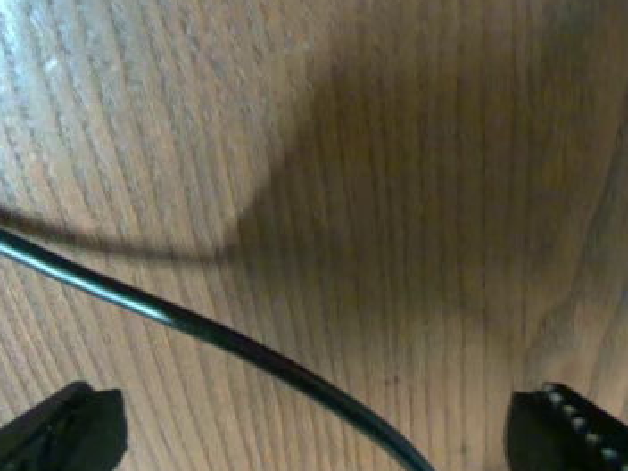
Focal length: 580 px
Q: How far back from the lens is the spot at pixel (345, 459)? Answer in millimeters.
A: 167 mm
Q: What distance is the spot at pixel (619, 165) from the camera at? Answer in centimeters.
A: 13.0 cm
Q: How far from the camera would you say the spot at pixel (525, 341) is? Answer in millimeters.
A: 154 mm
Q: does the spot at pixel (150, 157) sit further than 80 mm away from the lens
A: yep
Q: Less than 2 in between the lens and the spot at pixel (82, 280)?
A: nope
